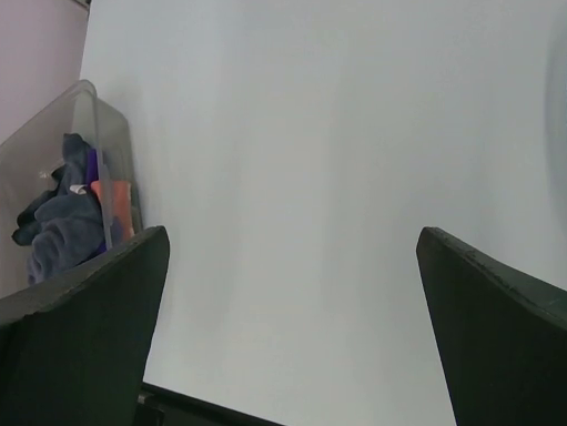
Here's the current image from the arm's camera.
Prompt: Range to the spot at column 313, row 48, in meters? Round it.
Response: roughly 0.57m

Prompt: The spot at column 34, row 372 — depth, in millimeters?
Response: roughly 79mm

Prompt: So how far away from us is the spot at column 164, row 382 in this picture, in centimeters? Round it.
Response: roughly 57cm

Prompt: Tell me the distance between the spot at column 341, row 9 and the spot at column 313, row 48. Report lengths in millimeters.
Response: roughly 59mm

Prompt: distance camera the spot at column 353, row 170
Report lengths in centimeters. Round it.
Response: roughly 49cm

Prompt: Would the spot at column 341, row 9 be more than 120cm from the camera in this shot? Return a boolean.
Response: false

